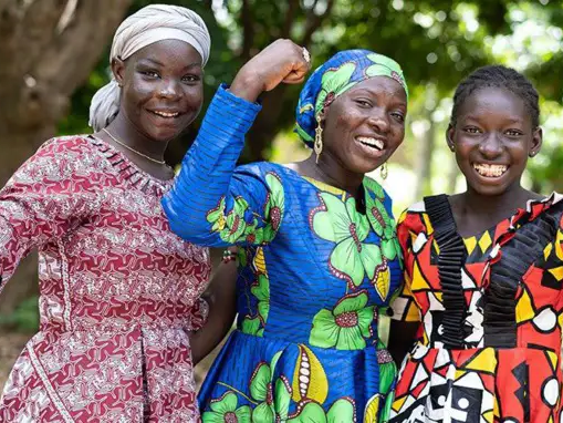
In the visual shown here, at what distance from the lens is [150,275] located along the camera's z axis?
2.42 m

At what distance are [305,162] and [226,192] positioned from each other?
1.73 ft

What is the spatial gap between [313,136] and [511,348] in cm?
81

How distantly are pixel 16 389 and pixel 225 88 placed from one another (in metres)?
0.91

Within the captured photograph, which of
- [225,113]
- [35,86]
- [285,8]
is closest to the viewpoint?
[225,113]

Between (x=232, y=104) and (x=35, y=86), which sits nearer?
(x=232, y=104)

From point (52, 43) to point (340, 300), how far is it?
4.64 m

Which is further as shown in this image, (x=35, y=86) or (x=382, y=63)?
(x=35, y=86)

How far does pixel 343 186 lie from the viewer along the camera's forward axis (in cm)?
273

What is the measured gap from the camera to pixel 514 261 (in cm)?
252

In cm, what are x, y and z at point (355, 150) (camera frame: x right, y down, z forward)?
(20, -17, 262)

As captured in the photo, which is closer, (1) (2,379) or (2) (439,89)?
(1) (2,379)

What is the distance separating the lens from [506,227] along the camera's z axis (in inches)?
102

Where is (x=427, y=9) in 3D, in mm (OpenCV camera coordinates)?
(1783, -2466, 11701)

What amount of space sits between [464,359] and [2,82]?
512cm

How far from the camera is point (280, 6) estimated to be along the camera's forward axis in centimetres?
1091

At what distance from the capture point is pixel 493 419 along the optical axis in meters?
2.52

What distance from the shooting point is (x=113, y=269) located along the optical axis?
236cm

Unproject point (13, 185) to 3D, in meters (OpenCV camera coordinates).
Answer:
(-0.63, -0.06, 2.24)

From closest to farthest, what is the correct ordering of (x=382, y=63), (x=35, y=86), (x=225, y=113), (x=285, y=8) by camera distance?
1. (x=225, y=113)
2. (x=382, y=63)
3. (x=35, y=86)
4. (x=285, y=8)

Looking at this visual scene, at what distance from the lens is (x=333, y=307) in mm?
2607

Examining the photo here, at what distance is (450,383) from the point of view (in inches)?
101

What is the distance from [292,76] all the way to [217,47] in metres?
5.15
